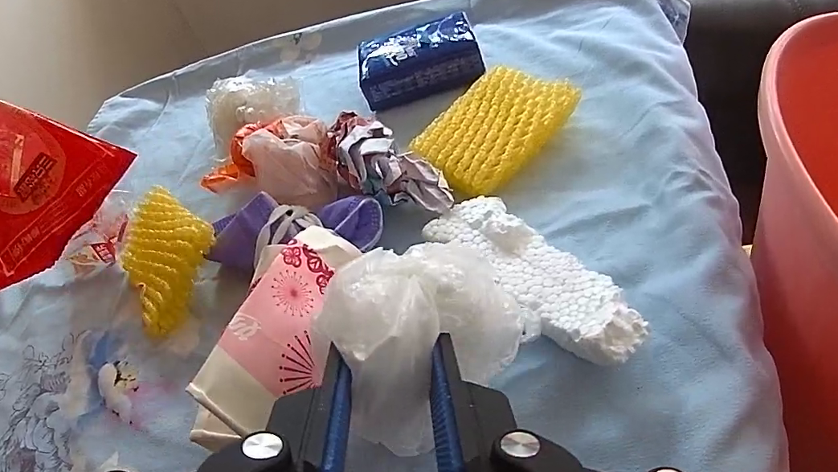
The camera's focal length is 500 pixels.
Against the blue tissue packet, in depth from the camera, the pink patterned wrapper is closer.
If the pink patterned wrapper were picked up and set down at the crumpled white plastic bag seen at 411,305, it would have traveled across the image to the right.
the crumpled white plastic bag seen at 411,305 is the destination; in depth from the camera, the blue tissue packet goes closer
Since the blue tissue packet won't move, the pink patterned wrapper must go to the right in the image to meet it.
